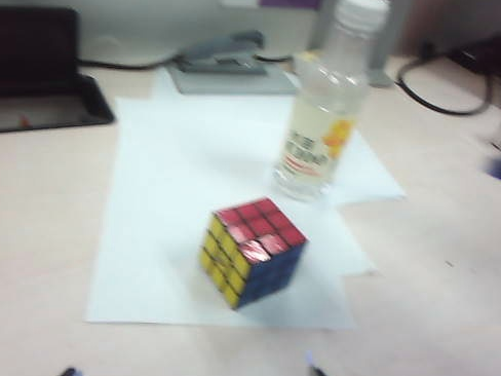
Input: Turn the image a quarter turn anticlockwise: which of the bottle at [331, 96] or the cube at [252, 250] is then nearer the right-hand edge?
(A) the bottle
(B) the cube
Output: B
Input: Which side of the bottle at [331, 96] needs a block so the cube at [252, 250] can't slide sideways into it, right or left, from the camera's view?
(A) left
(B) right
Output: A
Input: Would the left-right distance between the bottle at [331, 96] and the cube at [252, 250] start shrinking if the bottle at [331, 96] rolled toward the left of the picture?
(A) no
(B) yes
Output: B
